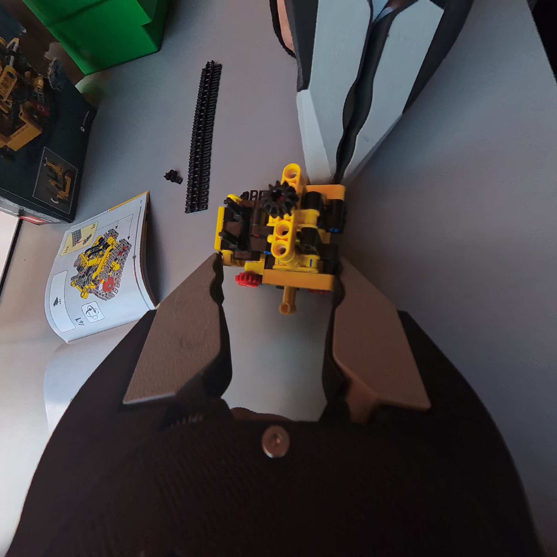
Is point [420, 334] at a shallower depth than point [171, 201]? (yes/no)
Answer: Yes.
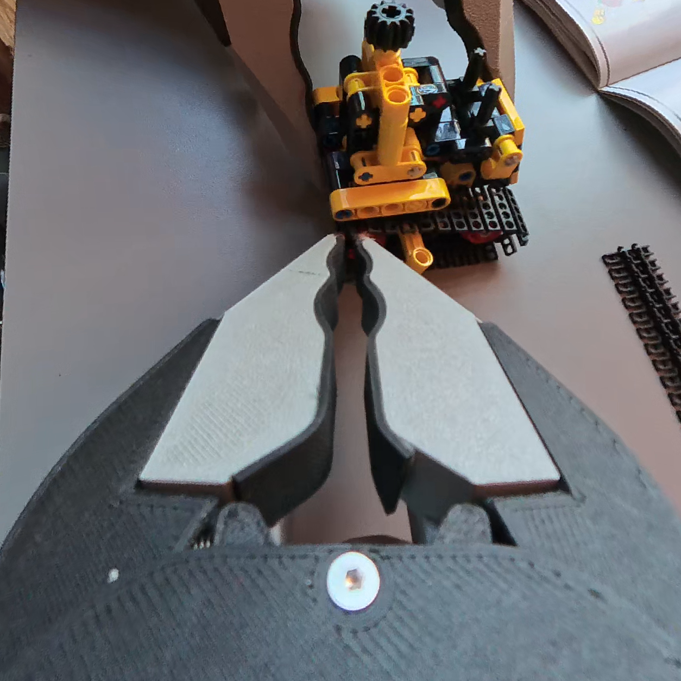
Is point [6, 563] at a shallower depth than point [380, 52]? (yes/no)
Answer: Yes.
